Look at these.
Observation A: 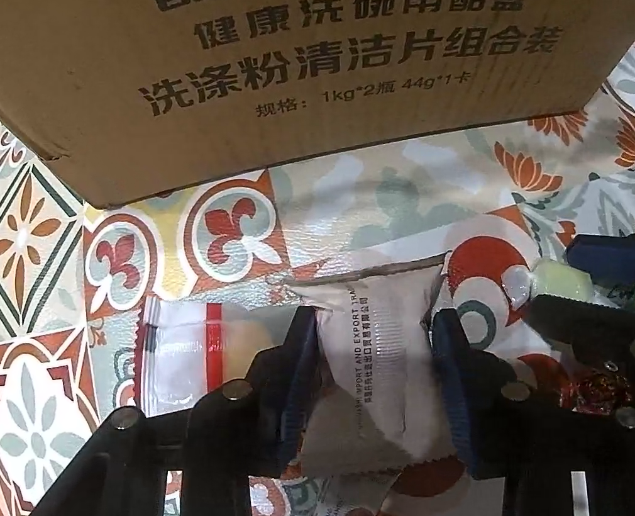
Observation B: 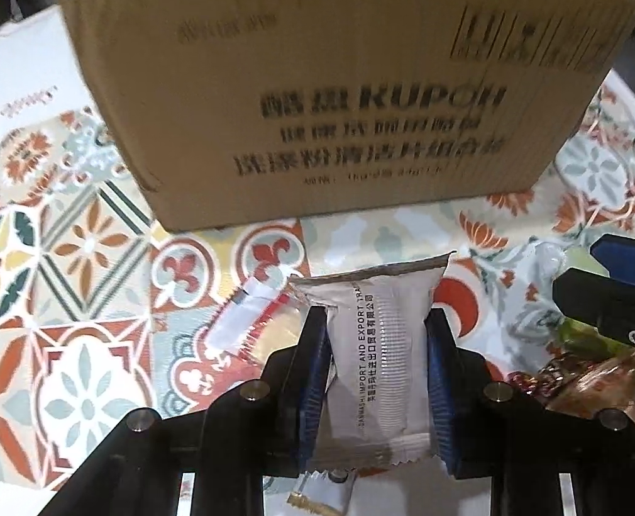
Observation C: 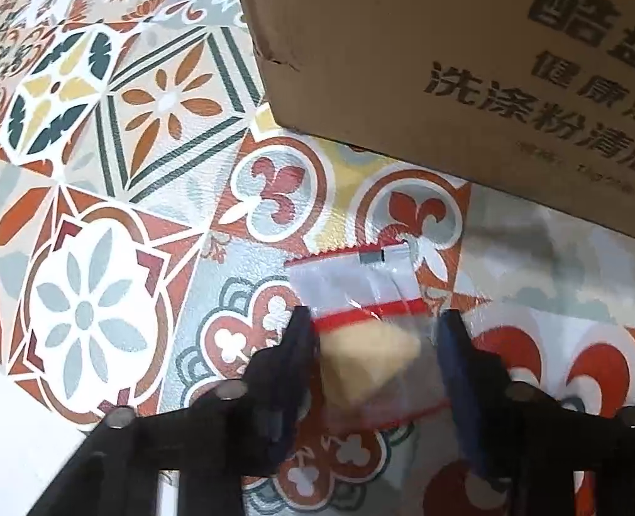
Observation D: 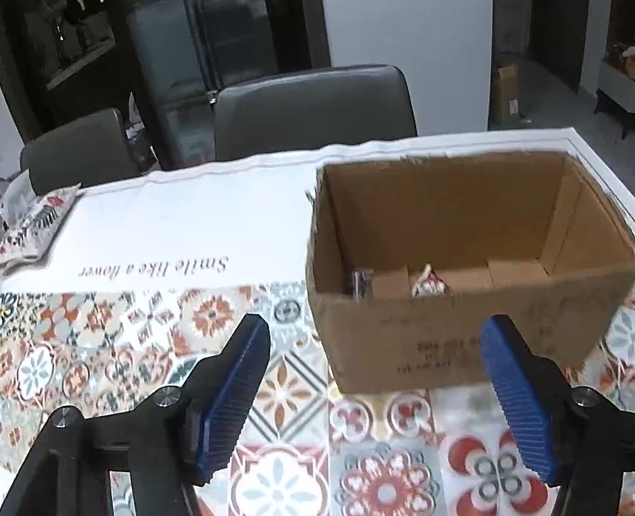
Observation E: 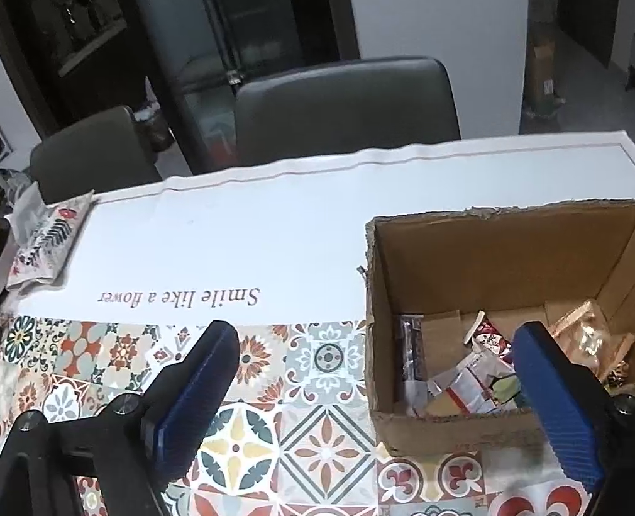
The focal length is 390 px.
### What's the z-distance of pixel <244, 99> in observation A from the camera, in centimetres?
10.6 centimeters

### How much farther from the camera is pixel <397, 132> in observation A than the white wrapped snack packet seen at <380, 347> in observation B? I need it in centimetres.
3.0 centimeters

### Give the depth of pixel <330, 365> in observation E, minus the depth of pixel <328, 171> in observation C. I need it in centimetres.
23.5 centimeters

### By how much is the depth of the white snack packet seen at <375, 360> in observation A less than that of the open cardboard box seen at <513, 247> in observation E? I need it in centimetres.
16.6 centimeters

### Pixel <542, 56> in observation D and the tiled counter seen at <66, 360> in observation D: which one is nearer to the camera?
the tiled counter seen at <66, 360> in observation D

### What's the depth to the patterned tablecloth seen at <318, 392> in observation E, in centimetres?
36.1 centimeters

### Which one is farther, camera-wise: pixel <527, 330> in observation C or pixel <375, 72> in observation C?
pixel <527, 330> in observation C

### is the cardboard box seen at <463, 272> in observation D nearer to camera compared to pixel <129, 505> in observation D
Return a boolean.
false

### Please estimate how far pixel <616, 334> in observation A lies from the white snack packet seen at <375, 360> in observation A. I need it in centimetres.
7.1 centimeters

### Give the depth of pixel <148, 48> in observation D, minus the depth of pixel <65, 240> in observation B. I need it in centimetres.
107.6 centimeters

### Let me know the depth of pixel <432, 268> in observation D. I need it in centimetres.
40.1 centimeters

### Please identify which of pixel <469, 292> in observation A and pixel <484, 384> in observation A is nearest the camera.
pixel <484, 384> in observation A

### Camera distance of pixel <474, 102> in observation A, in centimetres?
12.7 centimeters

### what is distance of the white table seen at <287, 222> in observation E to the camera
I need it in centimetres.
51.8 centimeters

